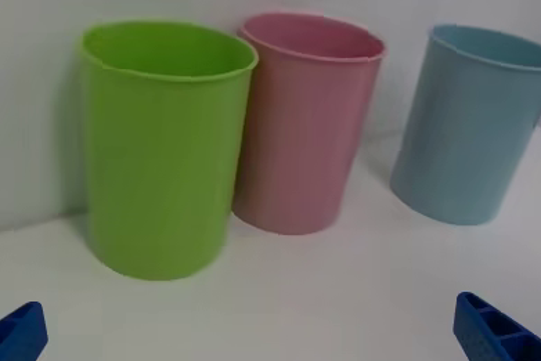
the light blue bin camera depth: 63.8 cm
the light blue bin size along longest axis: 26.5 cm
